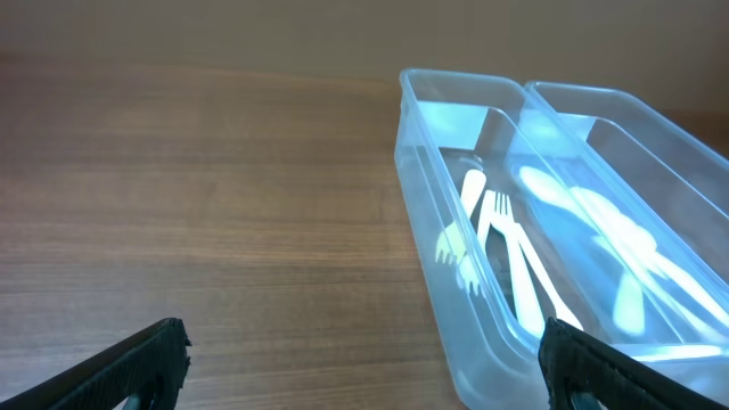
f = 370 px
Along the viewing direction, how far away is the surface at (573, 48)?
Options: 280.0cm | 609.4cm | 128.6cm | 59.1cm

59.1cm

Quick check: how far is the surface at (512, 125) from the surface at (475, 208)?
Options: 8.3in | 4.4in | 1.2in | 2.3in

4.4in

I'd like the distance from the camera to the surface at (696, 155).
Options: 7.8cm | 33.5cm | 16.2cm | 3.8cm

33.5cm

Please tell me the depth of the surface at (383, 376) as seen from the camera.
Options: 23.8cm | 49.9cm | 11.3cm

23.8cm

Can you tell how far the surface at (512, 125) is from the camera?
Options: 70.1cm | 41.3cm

41.3cm

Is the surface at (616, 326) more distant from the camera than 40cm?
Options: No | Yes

No

